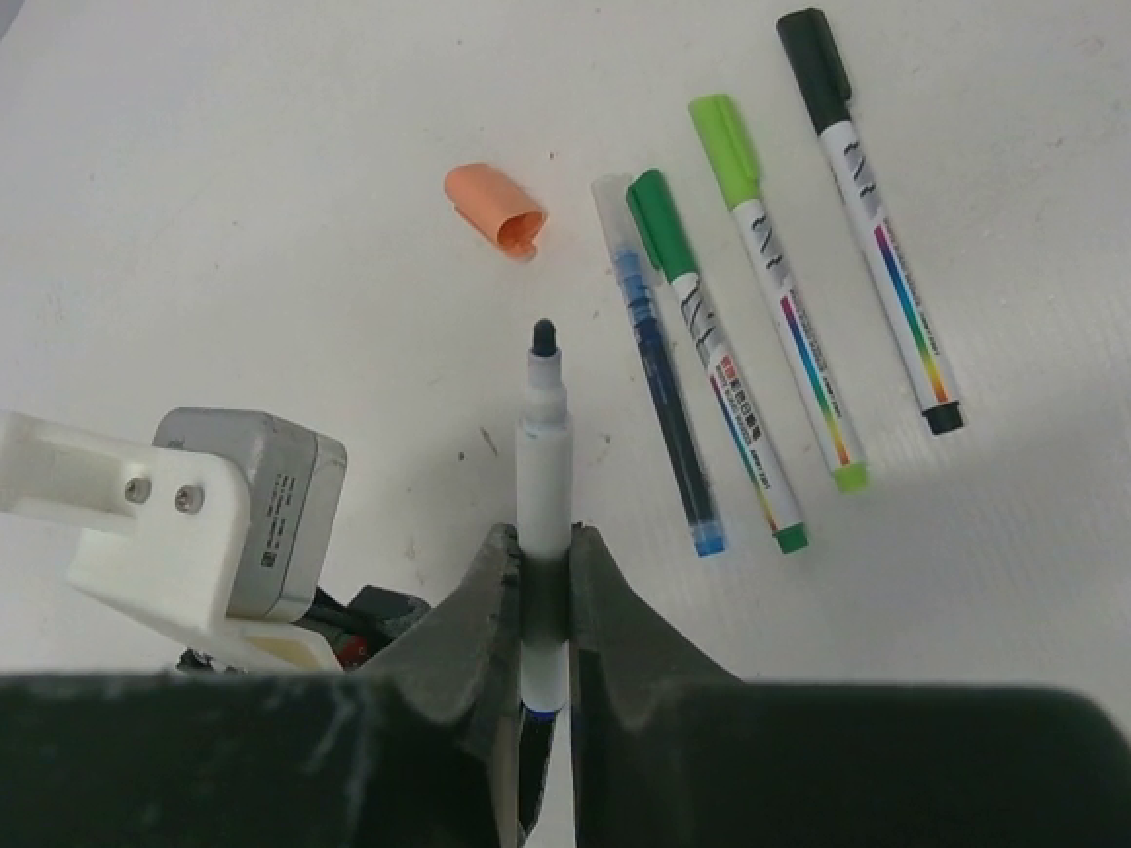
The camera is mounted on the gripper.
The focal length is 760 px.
Input: Find which of the orange cap and the white pen at (x=543, y=433) lies farther from the camera.
Output: orange cap
Input: Let's figure out how wide the orange cap is. I need it in inches. No need to be exact. Just the number.
Output: 1
